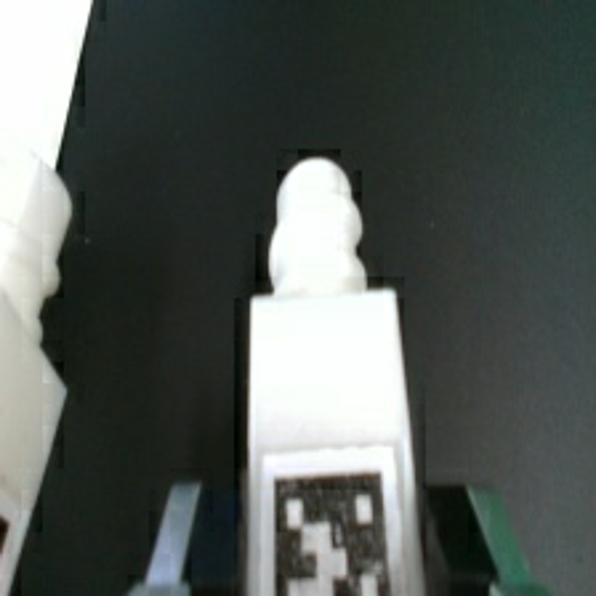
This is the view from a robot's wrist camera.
What's the distance between the surface at x=477, y=294 and the surface at x=416, y=312?
I'd say 0.7 inches.
camera to the surface at x=458, y=232 distance pls
Depth: 5.1 inches.
Say the depth of the surface at x=477, y=294.
That's 4.8 inches.
2.5 inches: is the surface at x=416, y=312 farther than that from the camera? Yes or no?
yes
Work out how far the surface at x=179, y=405 is from the camera's viewpoint.
I'd estimate 4.4 inches.
What's the camera depth reading for the surface at x=496, y=435?
Estimated at 4.3 inches.
What's the camera's distance to the surface at x=57, y=458?
4.2 inches from the camera.
